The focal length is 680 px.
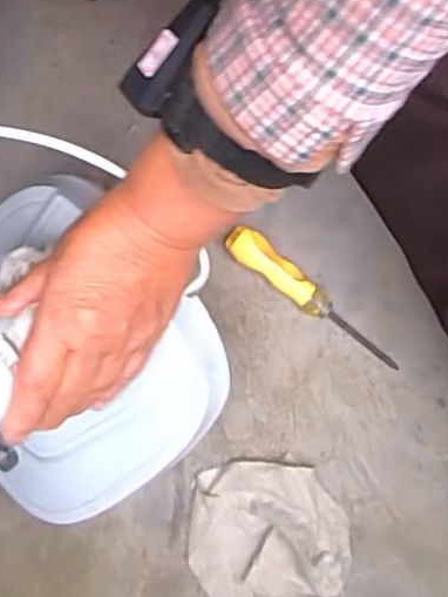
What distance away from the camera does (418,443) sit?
625mm

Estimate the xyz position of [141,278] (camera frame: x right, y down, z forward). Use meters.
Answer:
(-0.044, -0.012, 0.365)

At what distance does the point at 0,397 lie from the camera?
0.373 meters

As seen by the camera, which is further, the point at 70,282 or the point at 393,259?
the point at 393,259

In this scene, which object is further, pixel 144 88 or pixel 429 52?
pixel 144 88

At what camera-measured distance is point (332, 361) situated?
618 mm

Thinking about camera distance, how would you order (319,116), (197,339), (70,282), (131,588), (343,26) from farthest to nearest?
(131,588)
(197,339)
(70,282)
(319,116)
(343,26)

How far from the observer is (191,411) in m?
0.462

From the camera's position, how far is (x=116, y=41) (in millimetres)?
619

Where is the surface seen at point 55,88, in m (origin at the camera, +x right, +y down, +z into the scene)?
(-0.160, -0.199, 0.619)

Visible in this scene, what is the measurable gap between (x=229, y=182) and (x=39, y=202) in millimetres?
188

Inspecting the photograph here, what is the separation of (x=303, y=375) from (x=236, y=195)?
318mm

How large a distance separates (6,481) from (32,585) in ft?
0.318

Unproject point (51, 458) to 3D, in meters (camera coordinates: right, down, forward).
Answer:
(-0.129, 0.114, 0.532)

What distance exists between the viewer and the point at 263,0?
0.274 metres

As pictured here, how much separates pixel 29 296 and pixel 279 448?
0.302m

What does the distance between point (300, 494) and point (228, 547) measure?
2.95 inches

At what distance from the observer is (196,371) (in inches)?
17.77

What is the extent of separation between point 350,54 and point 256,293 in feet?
1.200

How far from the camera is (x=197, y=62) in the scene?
304mm

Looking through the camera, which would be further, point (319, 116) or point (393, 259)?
point (393, 259)

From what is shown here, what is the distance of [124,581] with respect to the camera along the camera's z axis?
60.4 centimetres

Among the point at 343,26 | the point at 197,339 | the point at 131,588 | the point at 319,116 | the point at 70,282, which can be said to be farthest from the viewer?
the point at 131,588
